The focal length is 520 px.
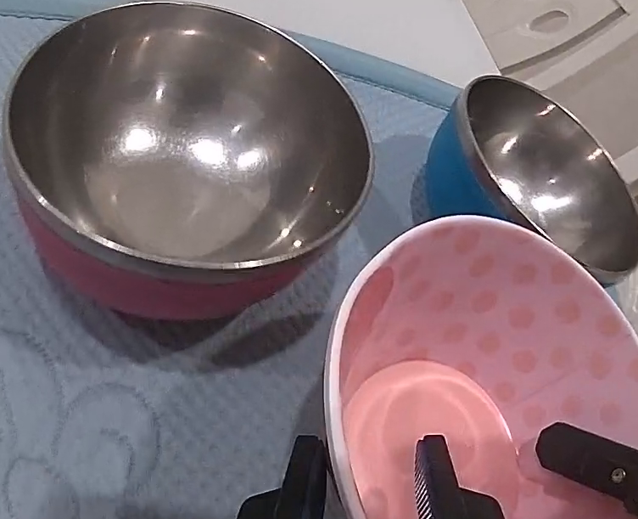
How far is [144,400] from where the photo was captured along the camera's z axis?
0.159 m

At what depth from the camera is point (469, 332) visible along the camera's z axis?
0.625 feet

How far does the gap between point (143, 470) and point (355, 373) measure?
7.5 centimetres

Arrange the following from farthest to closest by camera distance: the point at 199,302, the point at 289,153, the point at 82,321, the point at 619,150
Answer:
1. the point at 619,150
2. the point at 289,153
3. the point at 82,321
4. the point at 199,302

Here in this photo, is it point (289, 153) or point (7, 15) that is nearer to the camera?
point (289, 153)

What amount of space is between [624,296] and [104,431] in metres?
0.370

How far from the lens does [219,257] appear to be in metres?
0.184

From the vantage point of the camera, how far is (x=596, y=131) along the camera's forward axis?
1236mm

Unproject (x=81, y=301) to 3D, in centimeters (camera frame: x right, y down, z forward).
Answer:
(-8.3, 1.3, 16.8)

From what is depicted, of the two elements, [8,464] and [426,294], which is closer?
[8,464]

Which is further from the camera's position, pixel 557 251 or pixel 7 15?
pixel 7 15

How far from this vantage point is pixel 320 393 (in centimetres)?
18.5

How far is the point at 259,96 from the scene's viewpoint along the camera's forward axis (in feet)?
0.621

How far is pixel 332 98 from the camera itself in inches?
7.26

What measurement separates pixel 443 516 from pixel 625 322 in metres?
0.128

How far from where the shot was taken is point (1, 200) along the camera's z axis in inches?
6.81

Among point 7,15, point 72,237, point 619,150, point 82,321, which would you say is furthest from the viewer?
point 619,150

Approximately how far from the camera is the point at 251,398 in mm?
174

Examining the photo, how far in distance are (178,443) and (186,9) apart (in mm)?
153

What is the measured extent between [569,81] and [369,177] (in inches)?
16.77

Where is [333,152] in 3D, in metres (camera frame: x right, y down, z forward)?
(0.005, -0.037, 0.179)

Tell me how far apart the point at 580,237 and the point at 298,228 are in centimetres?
16.0

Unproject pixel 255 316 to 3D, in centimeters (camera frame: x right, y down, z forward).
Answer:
(-2.3, 2.1, 19.2)
